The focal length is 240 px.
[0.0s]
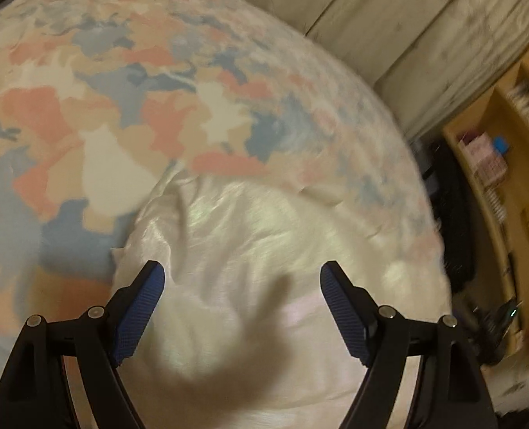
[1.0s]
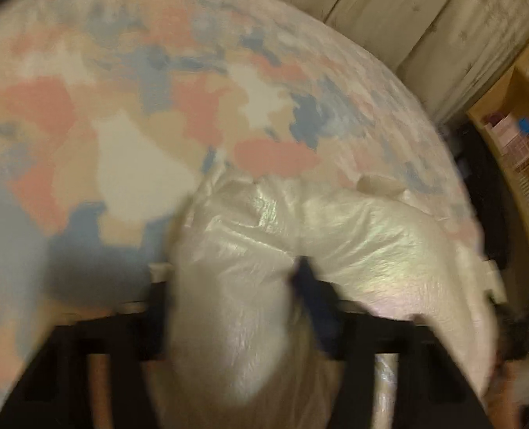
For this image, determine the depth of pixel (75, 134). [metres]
From the look of it, pixel (75, 134) is 0.165 metres from the camera.
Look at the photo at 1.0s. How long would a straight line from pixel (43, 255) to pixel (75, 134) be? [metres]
Straight-line distance, pixel (43, 255) to pixel (75, 134): 0.116 metres.
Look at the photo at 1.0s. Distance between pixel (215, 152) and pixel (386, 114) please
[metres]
Going straight from pixel (215, 152) to pixel (386, 114) covers 0.571 metres.
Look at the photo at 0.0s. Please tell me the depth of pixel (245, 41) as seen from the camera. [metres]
From the look of it, pixel (245, 41) is 0.563 metres from the camera.
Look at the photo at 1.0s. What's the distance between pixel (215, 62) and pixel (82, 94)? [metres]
Pixel (215, 62) and pixel (82, 94) sit about 0.209 metres from each other.
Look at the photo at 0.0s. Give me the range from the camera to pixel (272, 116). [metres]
The camera is separated from pixel (272, 116) by 0.453 metres.
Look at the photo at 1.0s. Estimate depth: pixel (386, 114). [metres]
The distance from the camera to pixel (386, 114) is 0.585 metres.
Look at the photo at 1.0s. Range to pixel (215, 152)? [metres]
Measured from the camera, pixel (215, 152) is 0.236 metres away.
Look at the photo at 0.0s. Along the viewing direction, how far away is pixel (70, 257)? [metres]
Relative to the camera, pixel (70, 257) sits at a depth of 0.165 metres.
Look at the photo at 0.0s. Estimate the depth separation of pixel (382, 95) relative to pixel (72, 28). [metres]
Measured from the camera, pixel (382, 95) sits behind pixel (72, 28) by 1.077 metres.
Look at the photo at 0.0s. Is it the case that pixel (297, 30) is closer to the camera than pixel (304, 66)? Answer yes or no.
no
